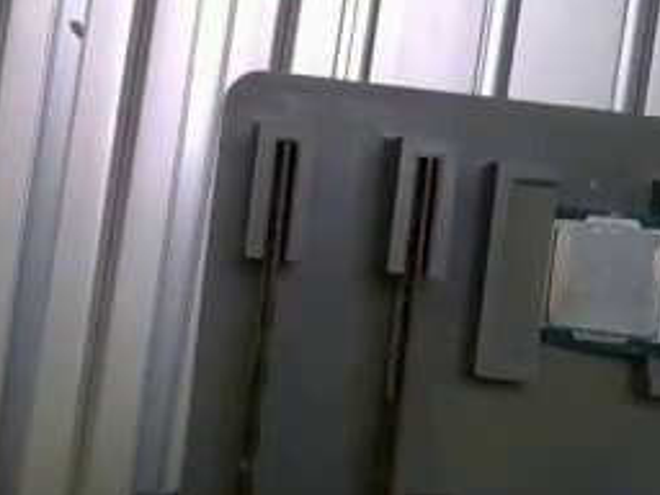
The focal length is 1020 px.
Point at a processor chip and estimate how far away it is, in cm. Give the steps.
Location: (617, 264)
Edge pixels: (607, 349), (620, 215)
Apparent span = √((620 − 607)² + (349 − 215)²) = 135 px
Actual span ≈ 3.6 cm
Distance from the camera = focal length × actual span ÷ apparent span = 1020 × 3.6 ÷ 135 = 27.2 cm
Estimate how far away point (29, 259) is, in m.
0.284
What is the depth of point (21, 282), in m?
0.284
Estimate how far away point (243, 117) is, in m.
0.278
